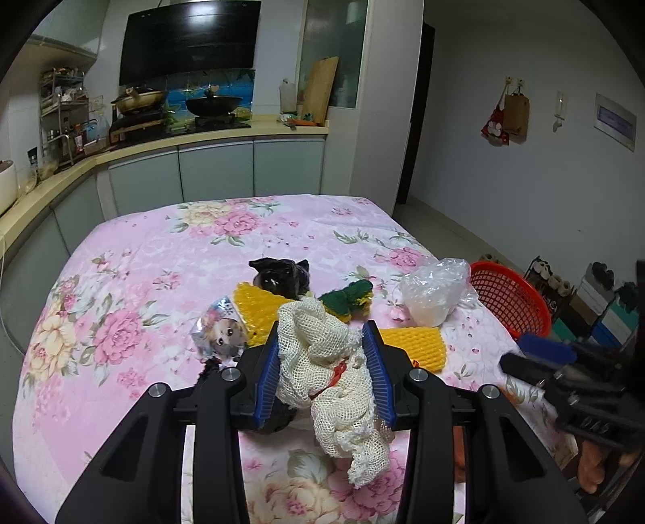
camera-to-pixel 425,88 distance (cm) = 180.5
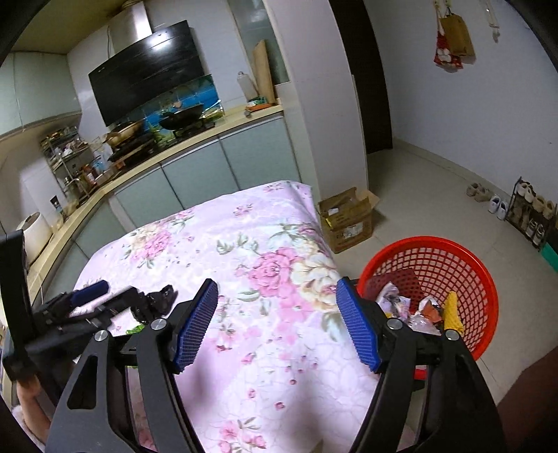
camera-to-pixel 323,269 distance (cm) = 27.4
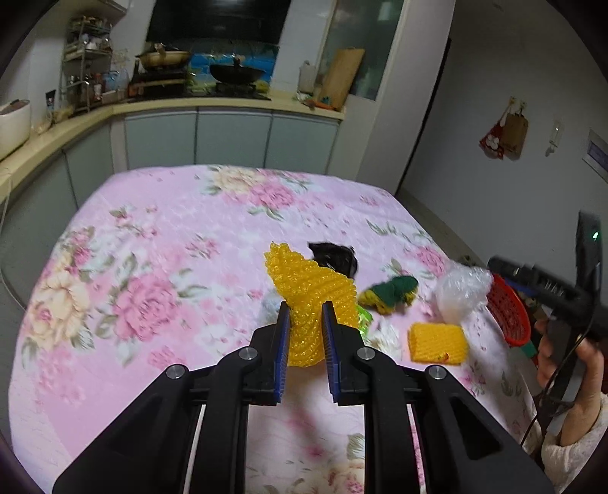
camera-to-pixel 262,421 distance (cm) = 14.5
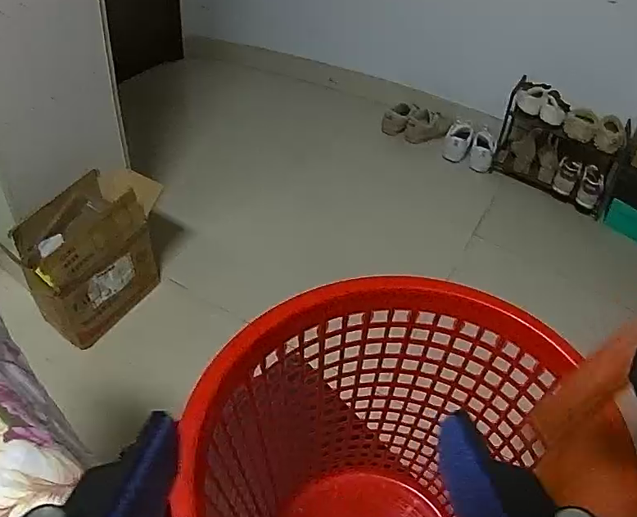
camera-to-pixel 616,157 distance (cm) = 137.1
